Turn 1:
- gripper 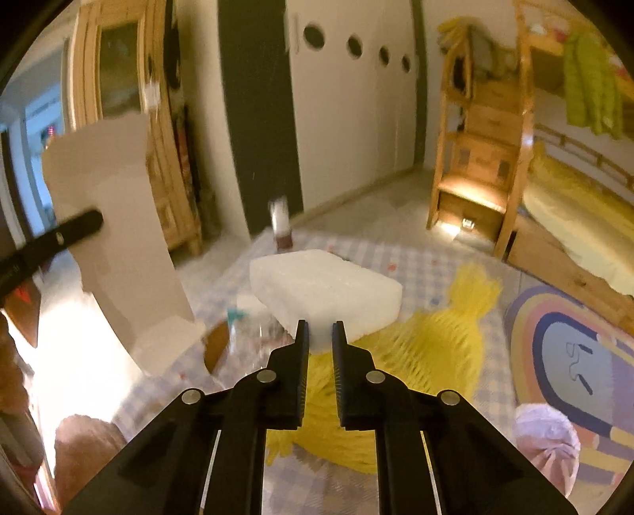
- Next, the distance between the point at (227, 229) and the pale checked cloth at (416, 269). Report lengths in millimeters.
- ~1256 mm
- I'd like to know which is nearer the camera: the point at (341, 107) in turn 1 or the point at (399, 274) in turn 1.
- the point at (399, 274) in turn 1
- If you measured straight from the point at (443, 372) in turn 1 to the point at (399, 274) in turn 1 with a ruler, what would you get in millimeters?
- ~224 mm
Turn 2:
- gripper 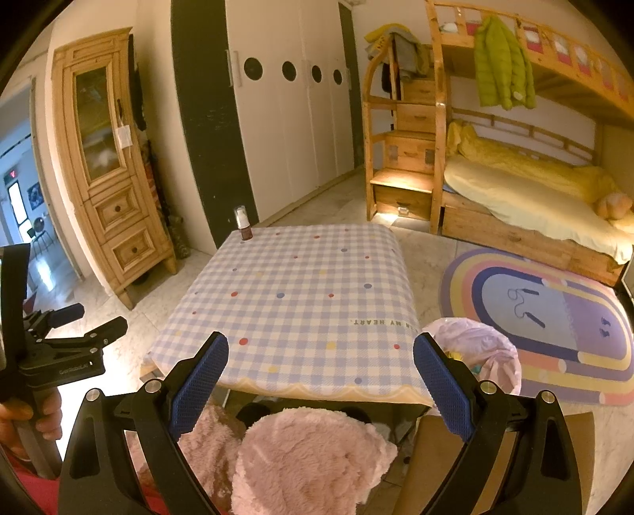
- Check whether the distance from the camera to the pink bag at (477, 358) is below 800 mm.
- yes
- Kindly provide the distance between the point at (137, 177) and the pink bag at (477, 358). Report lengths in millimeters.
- ~1610 mm
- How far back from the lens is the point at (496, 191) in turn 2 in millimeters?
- ~1053 mm
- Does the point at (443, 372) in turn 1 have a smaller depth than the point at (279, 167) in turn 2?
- yes
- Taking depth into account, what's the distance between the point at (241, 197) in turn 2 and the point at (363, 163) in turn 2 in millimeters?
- ~1909 mm
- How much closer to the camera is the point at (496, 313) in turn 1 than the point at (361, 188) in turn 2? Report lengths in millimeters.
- 1917 mm
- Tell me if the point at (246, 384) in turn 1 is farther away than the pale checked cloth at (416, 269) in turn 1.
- no
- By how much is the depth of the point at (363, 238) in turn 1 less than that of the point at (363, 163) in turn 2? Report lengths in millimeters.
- 1498 mm
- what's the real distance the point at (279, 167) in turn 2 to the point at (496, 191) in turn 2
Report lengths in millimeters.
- ~1431 mm
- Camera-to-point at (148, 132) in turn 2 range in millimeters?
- ~1101 mm
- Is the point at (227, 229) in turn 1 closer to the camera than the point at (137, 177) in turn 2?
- no
